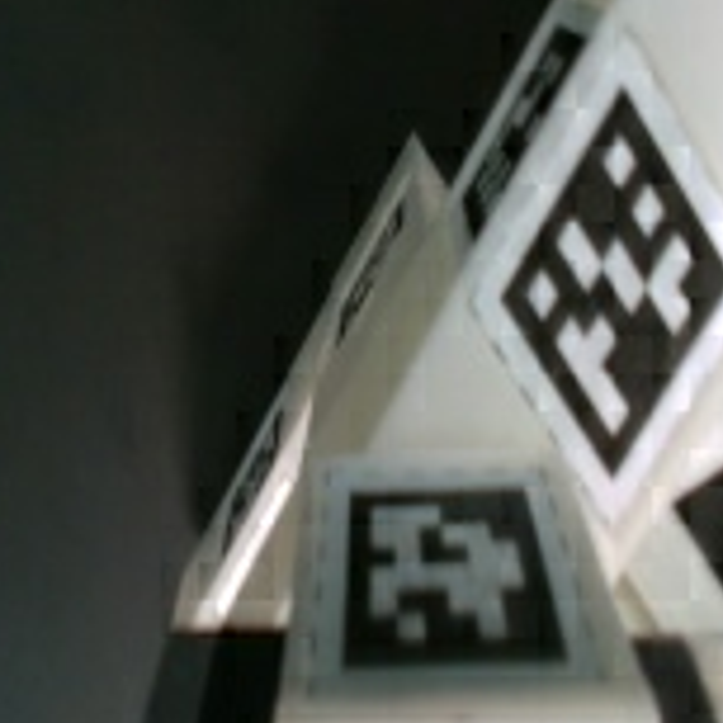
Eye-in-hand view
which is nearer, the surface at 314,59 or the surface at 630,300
The surface at 630,300.
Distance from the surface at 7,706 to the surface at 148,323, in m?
0.080 metres.
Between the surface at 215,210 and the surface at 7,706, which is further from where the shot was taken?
The surface at 7,706.
